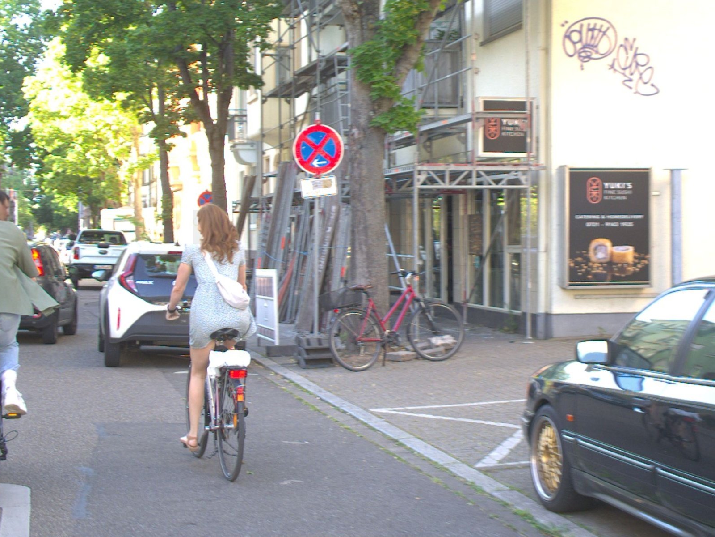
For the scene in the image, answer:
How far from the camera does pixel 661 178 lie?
20.3 m

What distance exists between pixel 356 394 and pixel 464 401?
55.0 inches

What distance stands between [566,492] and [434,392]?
6.77 m

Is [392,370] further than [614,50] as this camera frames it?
No

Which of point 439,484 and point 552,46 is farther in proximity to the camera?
point 552,46

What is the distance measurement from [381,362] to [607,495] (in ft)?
31.3

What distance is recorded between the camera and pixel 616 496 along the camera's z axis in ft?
25.5

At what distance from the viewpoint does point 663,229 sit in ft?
67.2

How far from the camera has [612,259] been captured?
20.2 m

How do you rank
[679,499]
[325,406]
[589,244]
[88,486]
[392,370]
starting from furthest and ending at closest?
[589,244]
[392,370]
[325,406]
[88,486]
[679,499]

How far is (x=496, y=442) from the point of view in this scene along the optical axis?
11.7 meters

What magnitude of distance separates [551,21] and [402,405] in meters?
7.89

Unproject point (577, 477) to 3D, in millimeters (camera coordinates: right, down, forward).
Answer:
(1217, 1149, 8500)

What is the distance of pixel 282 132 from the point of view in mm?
41172

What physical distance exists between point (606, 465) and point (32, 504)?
10.8ft

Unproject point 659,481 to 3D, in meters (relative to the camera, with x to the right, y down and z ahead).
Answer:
(1.41, 0.99, 7.17)

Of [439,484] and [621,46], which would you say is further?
[621,46]

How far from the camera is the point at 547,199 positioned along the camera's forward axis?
68.7ft

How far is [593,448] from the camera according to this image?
8038 mm

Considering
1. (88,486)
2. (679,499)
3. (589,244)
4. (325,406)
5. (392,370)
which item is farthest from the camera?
(589,244)

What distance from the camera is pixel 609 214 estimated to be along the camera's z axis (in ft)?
66.0

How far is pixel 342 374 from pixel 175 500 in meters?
8.48

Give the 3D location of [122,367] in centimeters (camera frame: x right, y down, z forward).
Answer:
(-282, 118, 1831)
